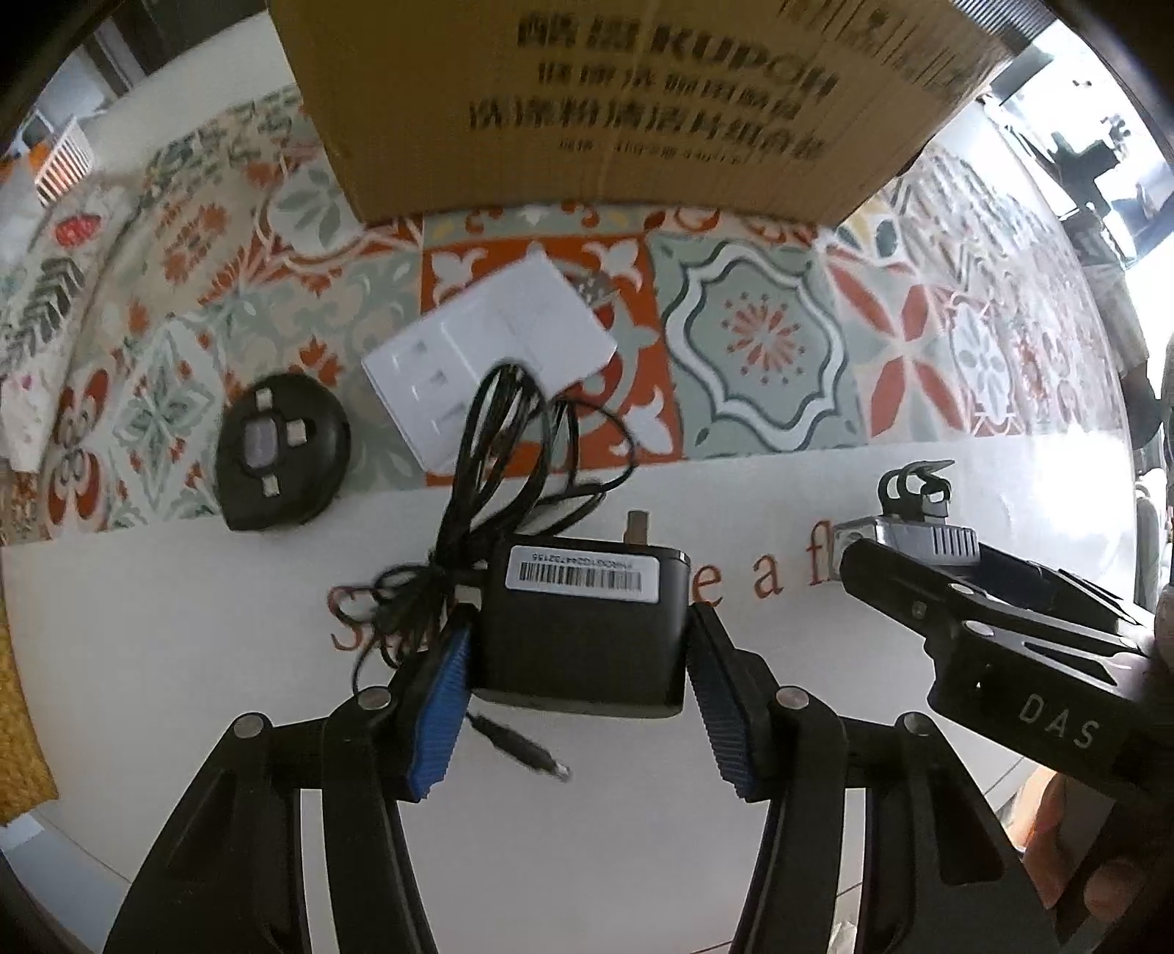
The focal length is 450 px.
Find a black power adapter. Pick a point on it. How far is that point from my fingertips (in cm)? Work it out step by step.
Where the fingertips would meet: pixel (581, 616), depth ≈ 13.1 cm
Black power adapter: pixel (580, 621), depth ≈ 10.3 cm
Ahead = object depth − fingertip depth = 10.3 − 13.1 = -2.8 cm
Right of the fingertips ≈ 0.0 cm
Down from the fingertips ≈ -0.6 cm
Distance = √(ahead² + right² + down²) = √((-2.8)² + 0.0² + (-0.6)²) = 2.9 cm
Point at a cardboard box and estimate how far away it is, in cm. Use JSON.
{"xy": [552, 133], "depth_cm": 11.7}
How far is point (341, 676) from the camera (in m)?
0.141
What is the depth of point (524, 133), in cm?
11.6
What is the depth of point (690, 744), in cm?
15.4
